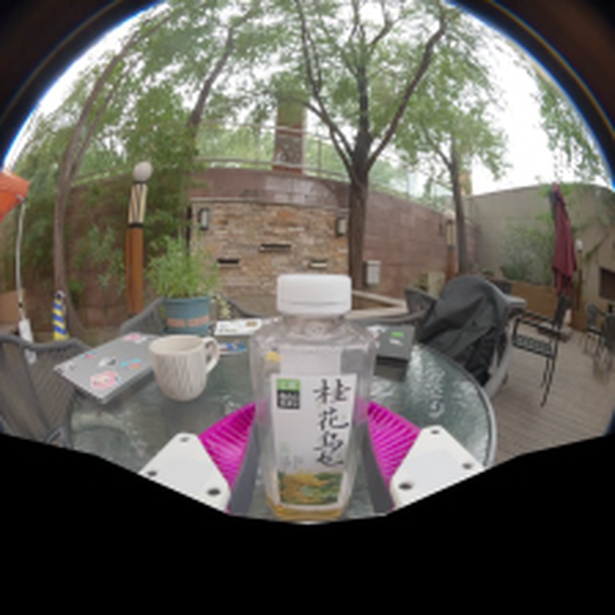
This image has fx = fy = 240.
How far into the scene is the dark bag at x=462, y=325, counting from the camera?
64.4 centimeters
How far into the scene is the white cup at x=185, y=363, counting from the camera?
29.2 centimeters
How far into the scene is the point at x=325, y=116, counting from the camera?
308.2 centimeters
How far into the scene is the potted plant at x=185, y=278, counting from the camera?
57.2 centimeters
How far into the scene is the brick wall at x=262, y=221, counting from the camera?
328.0 centimeters
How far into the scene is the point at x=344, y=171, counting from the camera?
377.6 centimeters
